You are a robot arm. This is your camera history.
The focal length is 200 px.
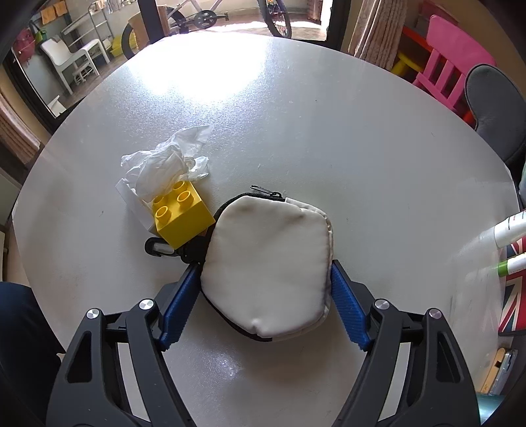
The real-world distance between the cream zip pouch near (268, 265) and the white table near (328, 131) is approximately 0.13 m.
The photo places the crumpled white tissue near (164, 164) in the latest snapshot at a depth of 0.12 m.
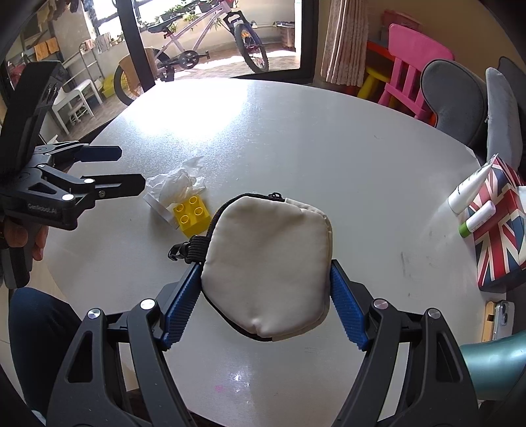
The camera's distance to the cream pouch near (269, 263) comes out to 0.11 m.
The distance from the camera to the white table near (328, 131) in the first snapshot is 0.17 m.
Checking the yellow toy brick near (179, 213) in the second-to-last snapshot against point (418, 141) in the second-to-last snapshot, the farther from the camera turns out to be point (418, 141) in the second-to-last snapshot.
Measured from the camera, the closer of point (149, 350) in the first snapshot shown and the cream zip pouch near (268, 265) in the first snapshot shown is point (149, 350) in the first snapshot shown.
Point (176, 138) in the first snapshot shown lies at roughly 0.12 m from the camera.
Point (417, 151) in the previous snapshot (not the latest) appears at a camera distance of 0.16 m.
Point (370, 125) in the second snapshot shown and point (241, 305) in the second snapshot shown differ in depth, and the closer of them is point (241, 305) in the second snapshot shown.
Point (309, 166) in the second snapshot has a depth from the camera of 0.24 m.
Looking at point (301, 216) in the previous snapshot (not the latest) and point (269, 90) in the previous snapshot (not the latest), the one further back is point (269, 90) in the previous snapshot (not the latest).
